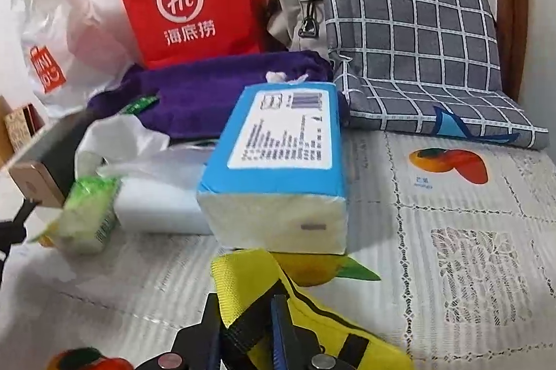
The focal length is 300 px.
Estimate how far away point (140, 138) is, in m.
0.30
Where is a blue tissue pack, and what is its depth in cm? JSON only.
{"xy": [271, 185], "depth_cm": 16.8}
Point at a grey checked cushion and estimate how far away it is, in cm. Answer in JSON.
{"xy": [408, 23], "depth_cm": 29.8}
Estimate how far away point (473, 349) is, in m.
0.13
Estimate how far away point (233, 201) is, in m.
0.18
